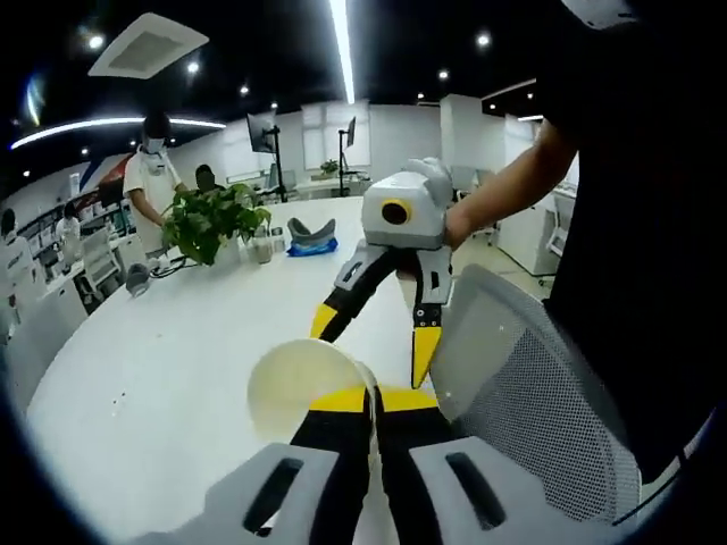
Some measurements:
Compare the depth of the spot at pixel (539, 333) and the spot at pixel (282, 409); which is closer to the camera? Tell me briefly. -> The nearer one is the spot at pixel (282, 409).
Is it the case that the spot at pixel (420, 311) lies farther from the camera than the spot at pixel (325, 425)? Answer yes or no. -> Yes.
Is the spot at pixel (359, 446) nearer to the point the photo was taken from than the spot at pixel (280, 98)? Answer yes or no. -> Yes.
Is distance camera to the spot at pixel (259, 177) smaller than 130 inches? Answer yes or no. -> No.
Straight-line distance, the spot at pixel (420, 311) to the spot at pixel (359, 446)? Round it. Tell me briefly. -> ~5 inches
